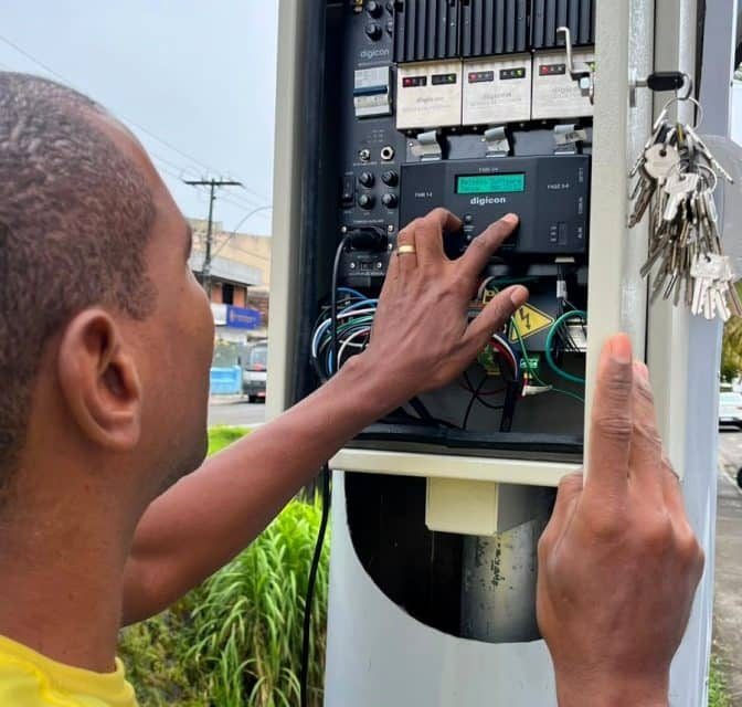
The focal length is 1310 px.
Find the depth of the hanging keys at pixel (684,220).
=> 116.8 cm
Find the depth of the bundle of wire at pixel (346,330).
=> 146.5 cm
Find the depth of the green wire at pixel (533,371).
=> 141.8 cm
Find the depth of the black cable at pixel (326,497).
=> 158.3 cm
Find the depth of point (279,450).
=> 138.6 cm
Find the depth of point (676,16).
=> 138.9 cm
